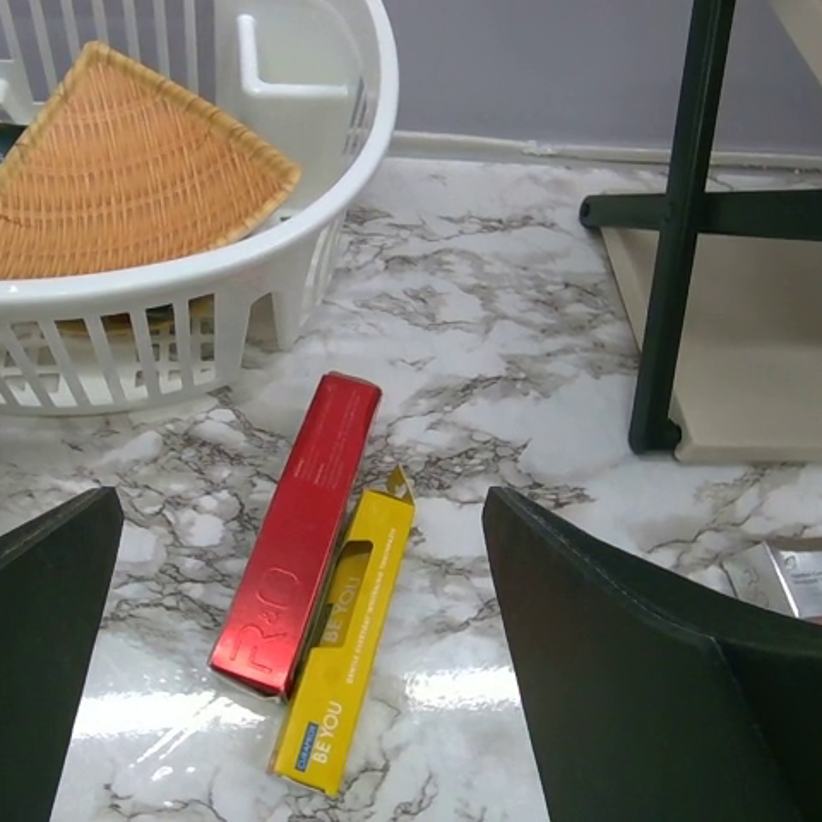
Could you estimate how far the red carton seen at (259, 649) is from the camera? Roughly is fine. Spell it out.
Thirty-four centimetres
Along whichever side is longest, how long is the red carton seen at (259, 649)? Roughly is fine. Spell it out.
Nineteen centimetres
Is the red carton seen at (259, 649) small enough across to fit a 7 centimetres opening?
Yes
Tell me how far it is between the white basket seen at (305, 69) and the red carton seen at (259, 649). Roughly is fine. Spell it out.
Forty-one centimetres
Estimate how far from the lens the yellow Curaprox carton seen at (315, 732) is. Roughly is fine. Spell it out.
Thirty-three centimetres
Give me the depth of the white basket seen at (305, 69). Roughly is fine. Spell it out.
Forty-nine centimetres
